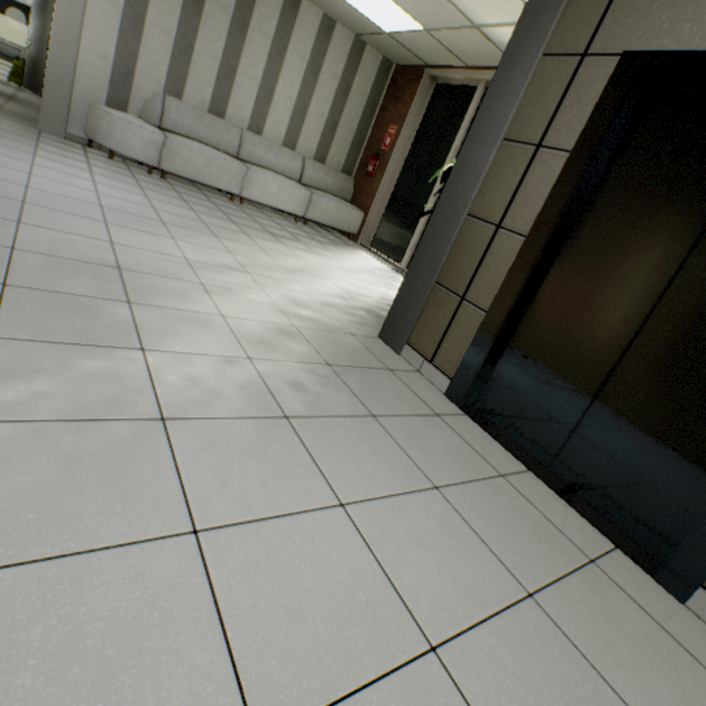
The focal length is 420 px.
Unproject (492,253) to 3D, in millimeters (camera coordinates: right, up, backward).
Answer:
(887, 631, -2582)

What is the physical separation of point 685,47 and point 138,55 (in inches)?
265

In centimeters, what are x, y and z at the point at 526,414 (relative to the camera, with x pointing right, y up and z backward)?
(103, -36, -245)

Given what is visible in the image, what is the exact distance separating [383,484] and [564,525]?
919mm

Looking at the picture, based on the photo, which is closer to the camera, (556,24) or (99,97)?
(556,24)

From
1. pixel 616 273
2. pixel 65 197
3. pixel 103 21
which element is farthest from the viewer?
pixel 103 21

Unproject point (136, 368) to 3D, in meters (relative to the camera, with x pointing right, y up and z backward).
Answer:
(-0.88, -0.06, -1.74)

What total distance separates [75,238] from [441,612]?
2971 millimetres

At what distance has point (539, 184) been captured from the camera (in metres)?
2.37

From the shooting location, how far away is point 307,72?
7042 mm

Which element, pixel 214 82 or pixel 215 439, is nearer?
pixel 215 439

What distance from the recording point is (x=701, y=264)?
1.84 metres

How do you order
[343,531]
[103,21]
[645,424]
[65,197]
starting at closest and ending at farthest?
1. [343,531]
2. [645,424]
3. [65,197]
4. [103,21]

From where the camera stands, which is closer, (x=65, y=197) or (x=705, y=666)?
(x=705, y=666)

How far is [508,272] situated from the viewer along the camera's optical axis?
2451mm

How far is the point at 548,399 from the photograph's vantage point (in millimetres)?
2353

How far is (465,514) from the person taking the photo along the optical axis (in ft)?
5.58

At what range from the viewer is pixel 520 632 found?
129cm

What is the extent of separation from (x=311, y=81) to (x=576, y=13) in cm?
599

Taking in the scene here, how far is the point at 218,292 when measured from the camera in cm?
286

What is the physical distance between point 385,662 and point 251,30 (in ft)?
26.3

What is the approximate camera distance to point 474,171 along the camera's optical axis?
2705 millimetres

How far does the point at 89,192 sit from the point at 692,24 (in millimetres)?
4519
